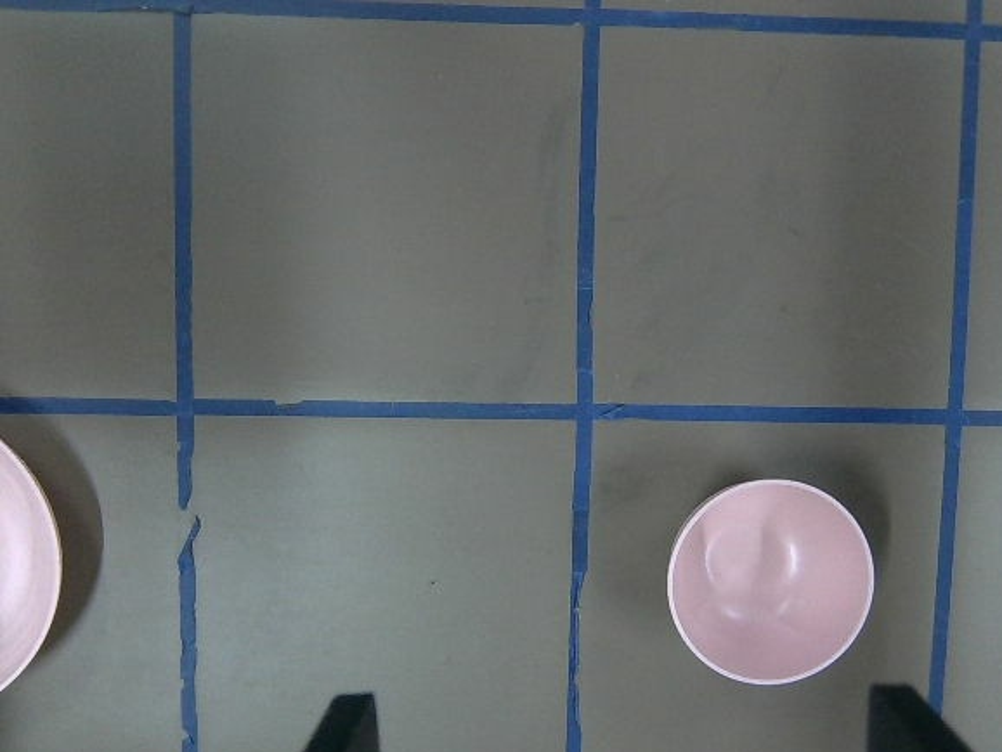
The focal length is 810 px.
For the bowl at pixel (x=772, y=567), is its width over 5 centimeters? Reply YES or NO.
YES
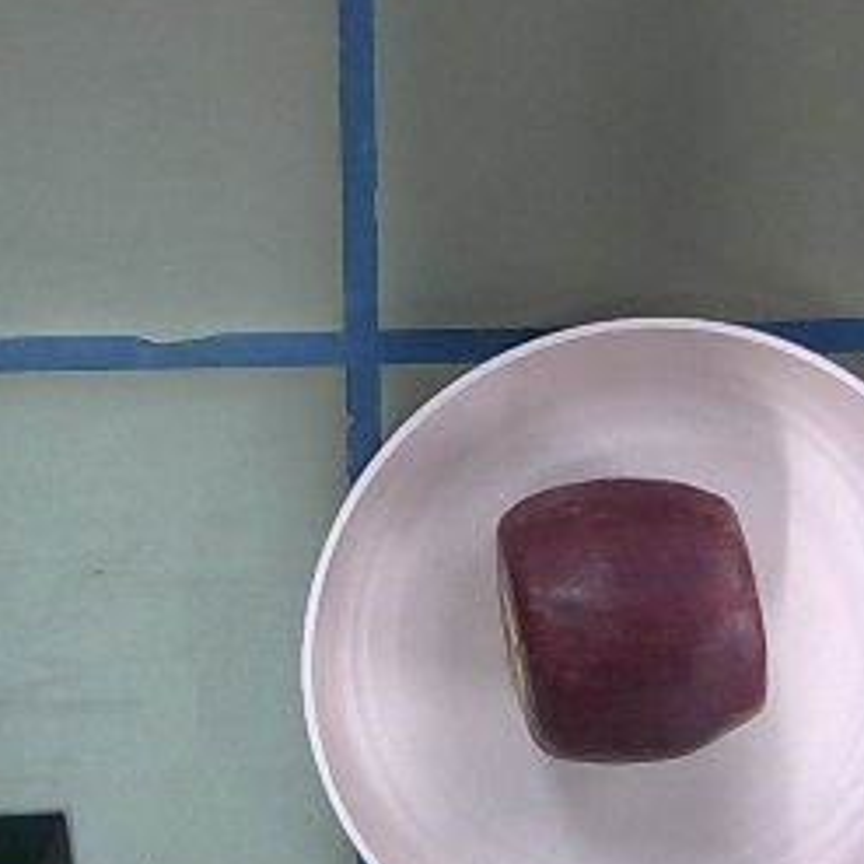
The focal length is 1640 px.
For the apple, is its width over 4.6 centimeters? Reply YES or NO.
YES
